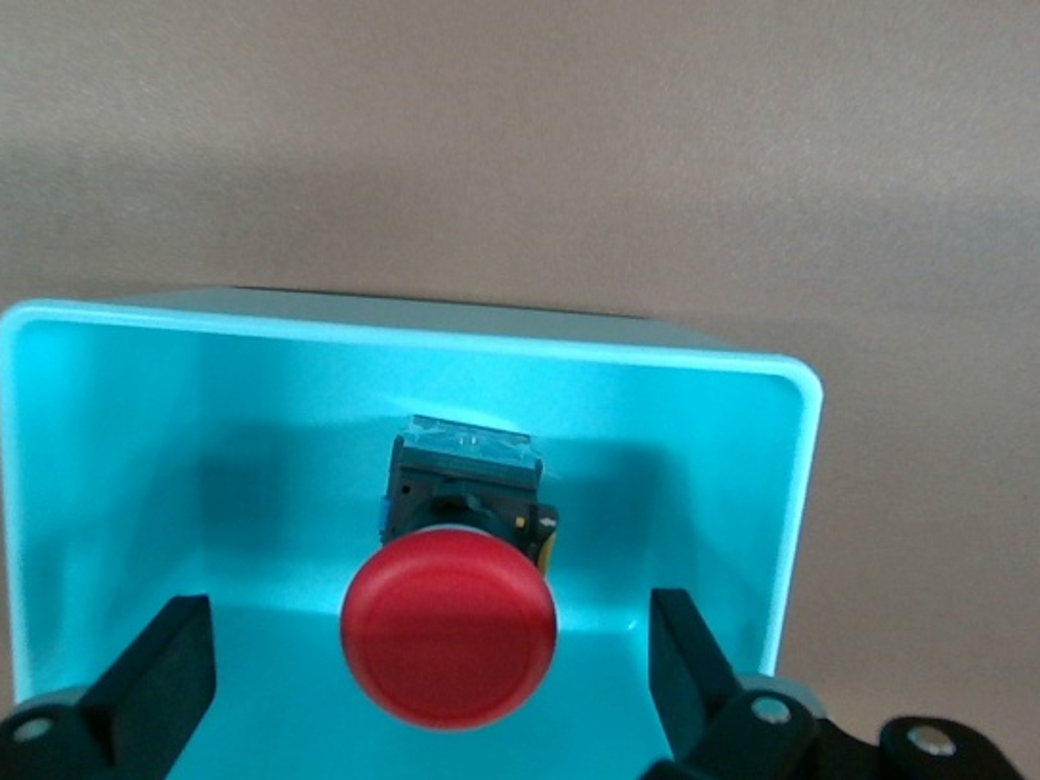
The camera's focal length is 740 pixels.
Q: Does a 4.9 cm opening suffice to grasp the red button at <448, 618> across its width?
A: yes
